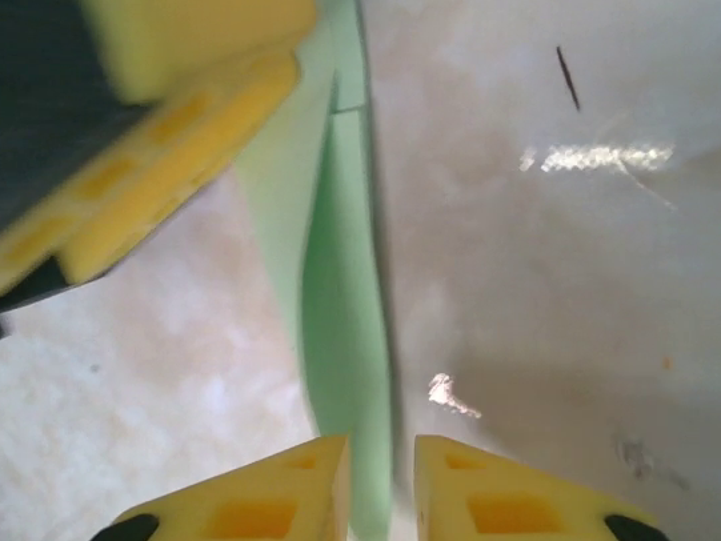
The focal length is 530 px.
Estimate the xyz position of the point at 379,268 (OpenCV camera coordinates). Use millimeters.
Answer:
(4, 0, 106)

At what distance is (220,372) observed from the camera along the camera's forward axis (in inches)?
5.68

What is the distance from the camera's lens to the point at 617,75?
74 millimetres

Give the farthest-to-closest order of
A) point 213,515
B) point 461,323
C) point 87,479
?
1. point 87,479
2. point 461,323
3. point 213,515

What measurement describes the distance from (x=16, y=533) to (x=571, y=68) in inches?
13.17

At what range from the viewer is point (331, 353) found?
11.8cm

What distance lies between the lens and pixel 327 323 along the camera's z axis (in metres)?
0.12

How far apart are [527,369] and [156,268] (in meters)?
0.11

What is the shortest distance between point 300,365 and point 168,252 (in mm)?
53

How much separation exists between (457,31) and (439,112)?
0.01m

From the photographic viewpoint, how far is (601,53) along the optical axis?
0.07 metres

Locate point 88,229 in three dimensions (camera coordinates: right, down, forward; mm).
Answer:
(-49, -7, 96)

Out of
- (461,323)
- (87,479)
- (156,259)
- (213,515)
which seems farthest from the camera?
(87,479)

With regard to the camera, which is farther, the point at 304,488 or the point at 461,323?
the point at 461,323

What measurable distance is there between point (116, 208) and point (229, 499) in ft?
0.18

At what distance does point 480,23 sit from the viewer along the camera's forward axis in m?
0.08

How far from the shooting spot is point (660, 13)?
0.07 m

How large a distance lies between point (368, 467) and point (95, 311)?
0.12 meters

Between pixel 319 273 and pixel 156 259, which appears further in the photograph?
pixel 156 259

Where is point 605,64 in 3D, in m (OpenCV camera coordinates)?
(0.036, -0.030, 0.074)

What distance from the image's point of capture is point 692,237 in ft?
0.24

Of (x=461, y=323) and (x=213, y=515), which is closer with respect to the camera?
(x=213, y=515)

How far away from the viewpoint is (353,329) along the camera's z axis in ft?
0.37
